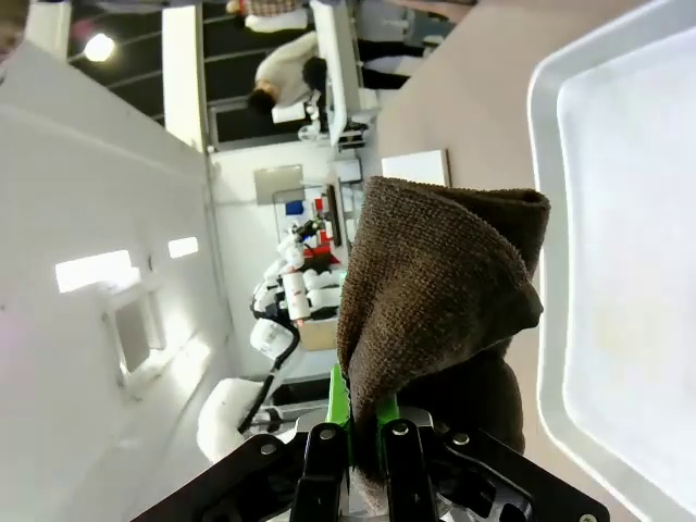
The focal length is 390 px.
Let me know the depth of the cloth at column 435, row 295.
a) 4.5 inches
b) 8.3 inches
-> a)
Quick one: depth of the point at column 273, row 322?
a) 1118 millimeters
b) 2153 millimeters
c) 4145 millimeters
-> a)
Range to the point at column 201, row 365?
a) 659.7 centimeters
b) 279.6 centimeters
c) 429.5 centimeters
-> c)
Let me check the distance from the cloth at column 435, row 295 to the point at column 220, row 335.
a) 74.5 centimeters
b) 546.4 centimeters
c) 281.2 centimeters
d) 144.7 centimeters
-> b)
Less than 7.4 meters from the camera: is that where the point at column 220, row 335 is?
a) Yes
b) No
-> a)
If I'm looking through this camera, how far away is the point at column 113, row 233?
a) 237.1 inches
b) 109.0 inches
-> b)
